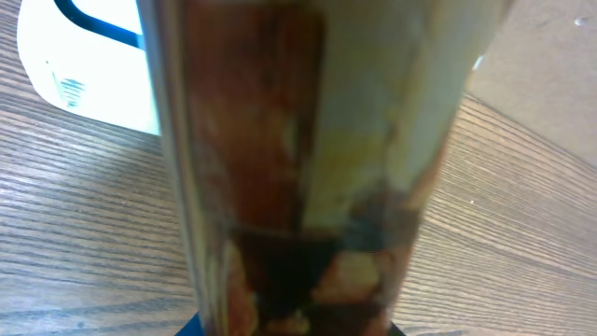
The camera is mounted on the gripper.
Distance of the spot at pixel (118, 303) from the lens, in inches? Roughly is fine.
Roughly 7in.
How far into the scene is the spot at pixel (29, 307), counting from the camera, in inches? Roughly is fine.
6in from the camera.
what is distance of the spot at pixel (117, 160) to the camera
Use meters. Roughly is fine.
Maybe 0.18m.
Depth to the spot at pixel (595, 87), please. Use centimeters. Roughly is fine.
The camera is 31cm from the spot at pixel (595, 87).
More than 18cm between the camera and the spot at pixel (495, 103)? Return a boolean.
True
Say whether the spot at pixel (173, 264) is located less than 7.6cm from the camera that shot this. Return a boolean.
False
